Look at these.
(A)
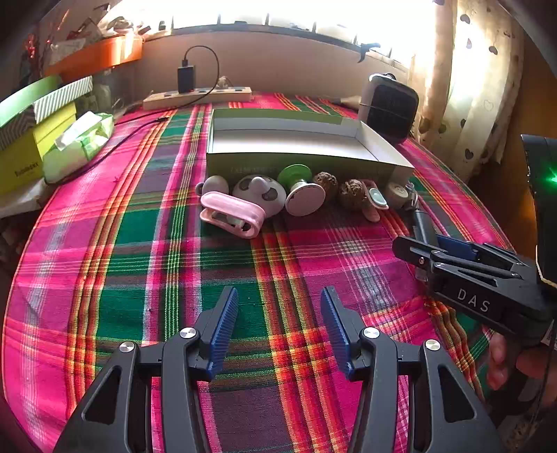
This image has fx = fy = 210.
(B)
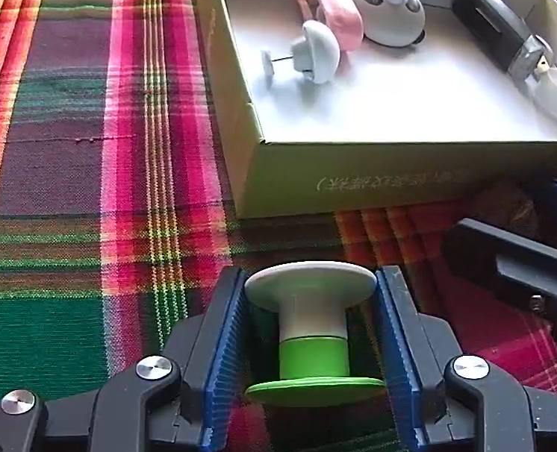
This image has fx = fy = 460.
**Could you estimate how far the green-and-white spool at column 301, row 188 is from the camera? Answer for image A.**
0.157 metres

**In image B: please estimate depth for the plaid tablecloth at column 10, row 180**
0.133 metres

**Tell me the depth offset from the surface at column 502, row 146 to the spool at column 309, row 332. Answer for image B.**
-0.035 metres

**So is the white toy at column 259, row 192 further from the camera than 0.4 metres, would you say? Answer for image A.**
No

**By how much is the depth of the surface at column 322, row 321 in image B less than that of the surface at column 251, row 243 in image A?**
0.048 metres

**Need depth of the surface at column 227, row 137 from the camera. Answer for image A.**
0.264 metres

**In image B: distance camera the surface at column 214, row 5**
0.155 metres

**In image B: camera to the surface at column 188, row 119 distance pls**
0.163 metres

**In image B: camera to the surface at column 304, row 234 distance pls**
0.149 metres

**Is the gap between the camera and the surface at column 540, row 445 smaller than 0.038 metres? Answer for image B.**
No

